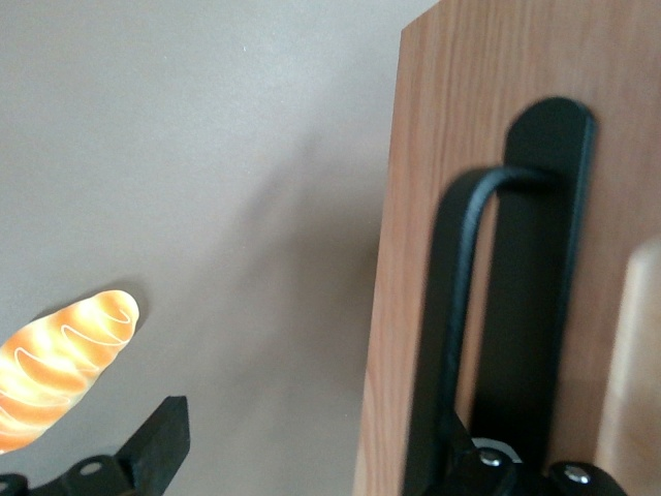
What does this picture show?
A close view of a black handle on a wooden panel, with an orange and white bread-like object on a grey surface to the left and dark gripper parts at the bottom.
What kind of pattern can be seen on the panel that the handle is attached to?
Wood grain
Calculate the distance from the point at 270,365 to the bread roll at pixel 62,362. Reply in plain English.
The point at 270,365 and the bread roll at pixel 62,362 are 16.3 centimeters apart.
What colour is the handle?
The handle is black.
